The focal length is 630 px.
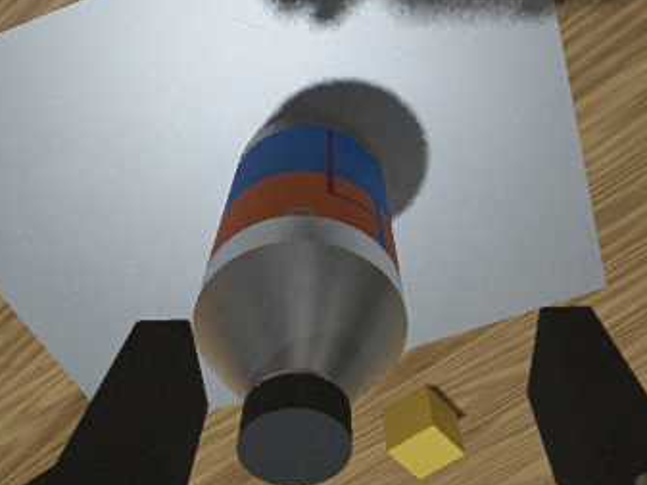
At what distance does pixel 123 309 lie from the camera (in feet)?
1.119

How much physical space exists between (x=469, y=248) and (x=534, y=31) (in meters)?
0.109

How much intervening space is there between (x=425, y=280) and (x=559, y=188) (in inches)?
3.26

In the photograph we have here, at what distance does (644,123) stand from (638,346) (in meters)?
0.140

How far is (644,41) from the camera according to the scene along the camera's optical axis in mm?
266

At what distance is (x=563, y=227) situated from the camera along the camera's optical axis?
1.026ft

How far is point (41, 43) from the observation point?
0.272 m

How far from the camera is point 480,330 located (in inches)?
13.69

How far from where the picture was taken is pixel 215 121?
28.8 centimetres

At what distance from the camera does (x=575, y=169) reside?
296mm

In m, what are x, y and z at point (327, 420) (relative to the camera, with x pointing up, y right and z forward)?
(-0.045, 0.001, 0.159)

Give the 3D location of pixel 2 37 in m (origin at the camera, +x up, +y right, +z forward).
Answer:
(0.083, -0.128, 0.272)

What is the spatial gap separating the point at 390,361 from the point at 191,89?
0.499 feet

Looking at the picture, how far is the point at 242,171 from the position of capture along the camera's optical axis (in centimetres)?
25.9
